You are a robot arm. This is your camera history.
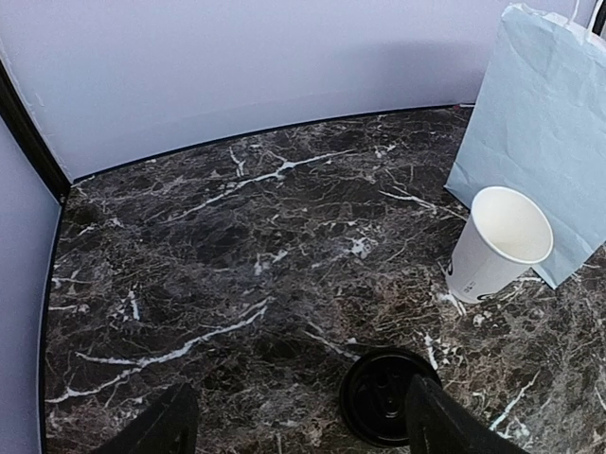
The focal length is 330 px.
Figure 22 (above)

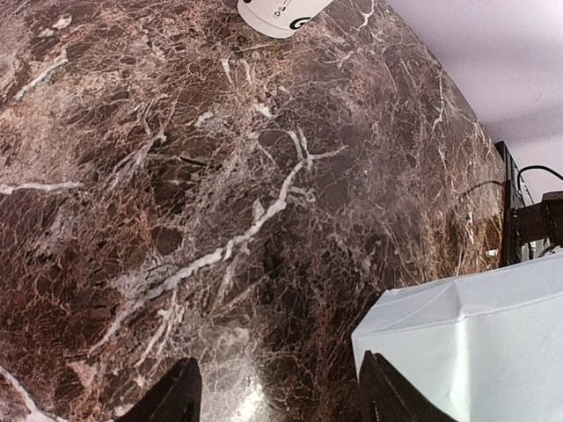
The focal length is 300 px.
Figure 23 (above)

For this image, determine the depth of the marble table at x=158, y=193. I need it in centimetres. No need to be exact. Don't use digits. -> Sixteen centimetres.
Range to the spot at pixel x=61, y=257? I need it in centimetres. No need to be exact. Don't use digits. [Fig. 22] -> Thirty-seven centimetres.
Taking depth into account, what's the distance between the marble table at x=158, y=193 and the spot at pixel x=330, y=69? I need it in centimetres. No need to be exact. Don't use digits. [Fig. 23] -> Twenty centimetres.
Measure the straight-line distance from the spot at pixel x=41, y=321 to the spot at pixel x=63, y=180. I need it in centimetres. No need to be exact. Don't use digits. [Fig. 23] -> Seven centimetres.
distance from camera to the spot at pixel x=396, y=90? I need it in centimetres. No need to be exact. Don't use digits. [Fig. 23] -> Thirty-one centimetres.
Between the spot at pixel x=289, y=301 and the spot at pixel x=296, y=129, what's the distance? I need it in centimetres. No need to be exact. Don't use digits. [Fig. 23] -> Twelve centimetres.
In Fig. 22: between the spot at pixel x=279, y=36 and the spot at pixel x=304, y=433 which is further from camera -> The spot at pixel x=279, y=36.
